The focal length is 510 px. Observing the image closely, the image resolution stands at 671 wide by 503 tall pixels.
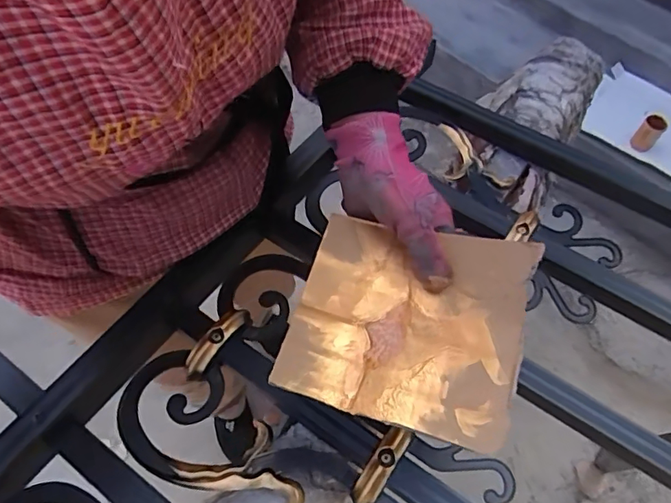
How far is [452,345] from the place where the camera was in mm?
350

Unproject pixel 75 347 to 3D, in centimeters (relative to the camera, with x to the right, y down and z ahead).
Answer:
(-61.7, 22.8, 122.9)

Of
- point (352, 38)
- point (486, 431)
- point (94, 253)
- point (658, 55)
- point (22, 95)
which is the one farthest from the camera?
point (658, 55)

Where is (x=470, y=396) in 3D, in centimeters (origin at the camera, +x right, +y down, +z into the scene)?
(8.7, 9.4, 33.1)

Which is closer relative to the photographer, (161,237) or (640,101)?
(161,237)

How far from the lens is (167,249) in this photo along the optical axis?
0.462 metres

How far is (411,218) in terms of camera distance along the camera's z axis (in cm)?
35.1

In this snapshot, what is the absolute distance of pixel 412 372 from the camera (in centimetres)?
34.5

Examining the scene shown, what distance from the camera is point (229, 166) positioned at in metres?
0.443

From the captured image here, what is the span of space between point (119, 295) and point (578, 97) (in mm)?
603

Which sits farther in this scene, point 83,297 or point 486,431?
point 83,297

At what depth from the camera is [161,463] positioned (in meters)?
0.418

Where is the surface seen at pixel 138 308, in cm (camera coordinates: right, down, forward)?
(-18.4, 5.4, 48.4)

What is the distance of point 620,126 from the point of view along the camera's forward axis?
1297 millimetres

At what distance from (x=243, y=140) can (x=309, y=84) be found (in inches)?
3.63

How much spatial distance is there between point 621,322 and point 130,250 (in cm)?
116.5

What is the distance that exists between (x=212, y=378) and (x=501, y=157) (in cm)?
41.5

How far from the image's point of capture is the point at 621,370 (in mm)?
1201

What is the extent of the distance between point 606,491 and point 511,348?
38.64 inches

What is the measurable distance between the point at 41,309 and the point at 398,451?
1.190 feet

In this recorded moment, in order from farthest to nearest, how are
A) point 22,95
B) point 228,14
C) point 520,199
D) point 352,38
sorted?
point 520,199 > point 352,38 > point 228,14 > point 22,95

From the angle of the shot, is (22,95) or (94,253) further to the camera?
(94,253)

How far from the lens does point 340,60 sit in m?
0.364
